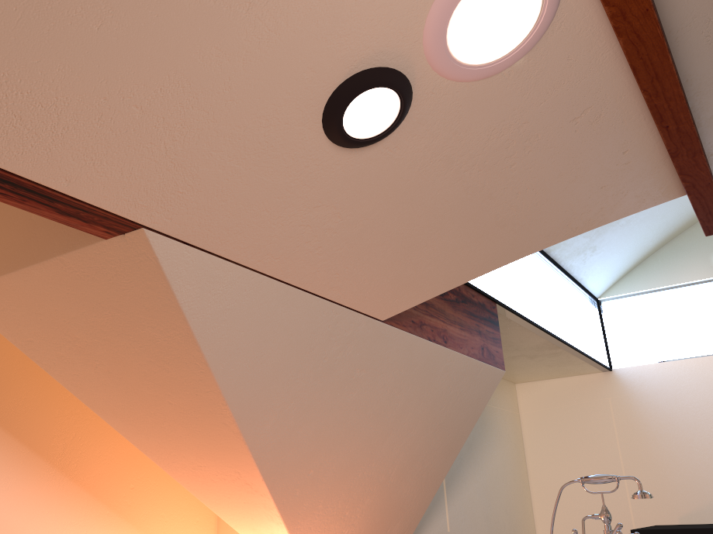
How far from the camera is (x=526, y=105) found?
6.27ft

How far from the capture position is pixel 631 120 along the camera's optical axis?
2188 millimetres

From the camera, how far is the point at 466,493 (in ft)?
14.9

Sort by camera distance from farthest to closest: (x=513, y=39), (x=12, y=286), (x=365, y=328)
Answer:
(x=365, y=328) > (x=12, y=286) > (x=513, y=39)

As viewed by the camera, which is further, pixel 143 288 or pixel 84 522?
pixel 84 522

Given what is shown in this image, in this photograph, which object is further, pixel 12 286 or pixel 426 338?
pixel 426 338

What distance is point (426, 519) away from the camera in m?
4.00

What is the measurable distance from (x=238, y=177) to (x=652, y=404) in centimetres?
459

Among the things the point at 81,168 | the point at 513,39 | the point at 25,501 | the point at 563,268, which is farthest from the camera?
the point at 563,268

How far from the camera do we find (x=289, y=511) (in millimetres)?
2529

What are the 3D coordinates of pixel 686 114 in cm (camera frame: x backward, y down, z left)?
(-215, -47, -102)

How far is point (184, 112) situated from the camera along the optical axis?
1422mm

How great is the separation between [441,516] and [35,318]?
9.73 ft

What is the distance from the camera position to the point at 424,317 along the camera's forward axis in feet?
9.06

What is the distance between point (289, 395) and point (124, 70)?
1242 mm

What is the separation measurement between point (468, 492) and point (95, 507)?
258cm

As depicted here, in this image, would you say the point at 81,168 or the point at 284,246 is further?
the point at 284,246

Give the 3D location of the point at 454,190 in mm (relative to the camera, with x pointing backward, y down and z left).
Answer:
(-2063, -229, -292)

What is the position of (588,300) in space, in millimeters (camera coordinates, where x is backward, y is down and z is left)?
(-5613, 273, -1894)

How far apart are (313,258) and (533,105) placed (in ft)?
2.46

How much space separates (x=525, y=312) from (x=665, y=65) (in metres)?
2.31

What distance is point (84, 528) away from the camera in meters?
2.75

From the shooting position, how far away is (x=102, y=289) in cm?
178
